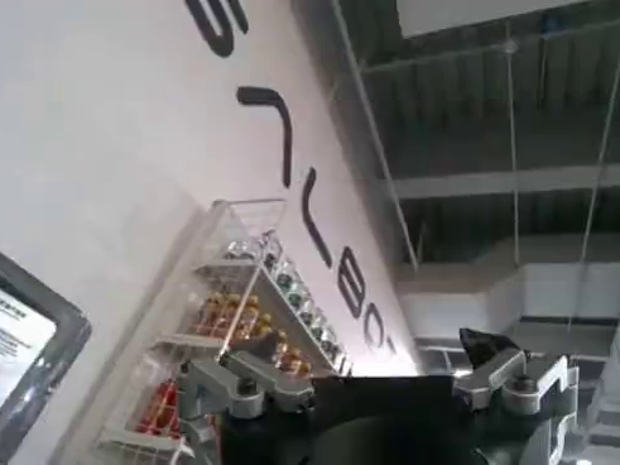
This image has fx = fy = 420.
Out of the spot at pixel (254, 192) and the white wall at (95, 152), which one is the farther away? -> spot at pixel (254, 192)
Out of the spot at pixel (226, 307) and the open ceiling at (524, 115), which one is the farther away? -> open ceiling at (524, 115)
Out of the spot at pixel (177, 24) and the spot at pixel (582, 276), which one is the farther away? -> spot at pixel (582, 276)
